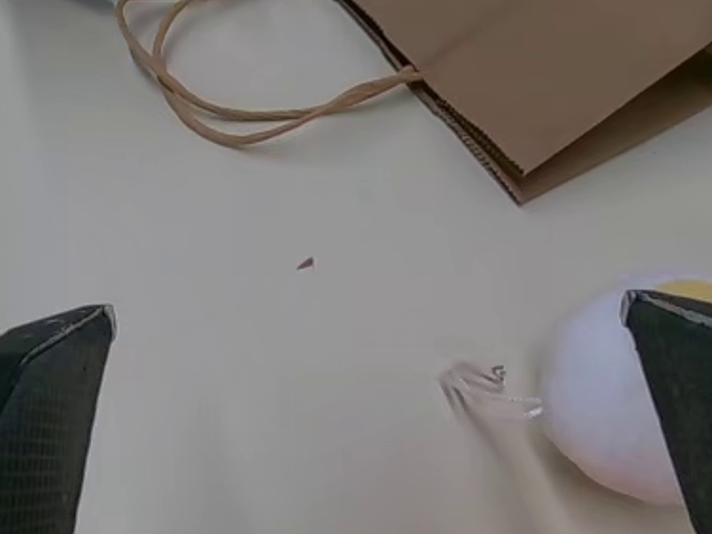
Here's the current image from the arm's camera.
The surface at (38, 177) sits 25.1 cm from the camera.
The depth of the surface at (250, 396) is 22.8 cm.
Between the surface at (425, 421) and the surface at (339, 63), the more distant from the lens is the surface at (339, 63).
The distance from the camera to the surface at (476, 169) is 28.6 cm.
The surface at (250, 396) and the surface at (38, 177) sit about 10.8 cm from each other.
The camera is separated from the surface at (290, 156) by 27.4 cm.
